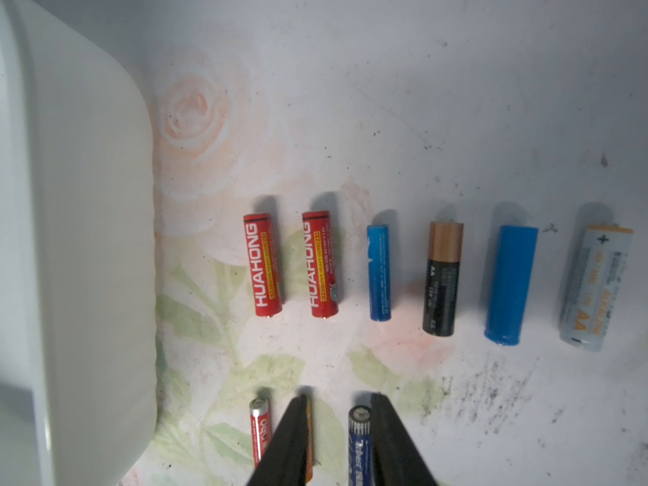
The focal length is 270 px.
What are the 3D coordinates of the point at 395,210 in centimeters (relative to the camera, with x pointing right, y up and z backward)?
(3.5, 1.4, -13.1)

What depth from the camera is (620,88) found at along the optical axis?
11.0 cm

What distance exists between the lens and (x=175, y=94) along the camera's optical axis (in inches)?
5.68

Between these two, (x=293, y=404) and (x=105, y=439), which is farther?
(x=105, y=439)

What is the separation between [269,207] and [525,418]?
0.528 ft

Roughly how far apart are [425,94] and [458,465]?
17.4 centimetres

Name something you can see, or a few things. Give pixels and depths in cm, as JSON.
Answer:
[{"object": "dark blue battery", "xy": [359, 446], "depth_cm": 13.6}]

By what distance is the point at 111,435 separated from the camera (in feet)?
0.419

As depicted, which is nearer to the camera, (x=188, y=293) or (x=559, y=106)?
(x=559, y=106)

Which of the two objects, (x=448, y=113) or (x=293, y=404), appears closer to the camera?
(x=293, y=404)

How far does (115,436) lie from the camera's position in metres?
0.130

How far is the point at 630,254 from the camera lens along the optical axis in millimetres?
115

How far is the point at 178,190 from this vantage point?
0.150 m

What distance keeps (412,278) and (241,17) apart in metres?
0.144

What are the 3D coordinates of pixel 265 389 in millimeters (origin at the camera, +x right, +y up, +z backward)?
(-33, -78, -154)

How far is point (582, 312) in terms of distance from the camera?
4.41 inches

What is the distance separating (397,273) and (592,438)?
11.8cm

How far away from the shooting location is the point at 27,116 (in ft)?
0.288
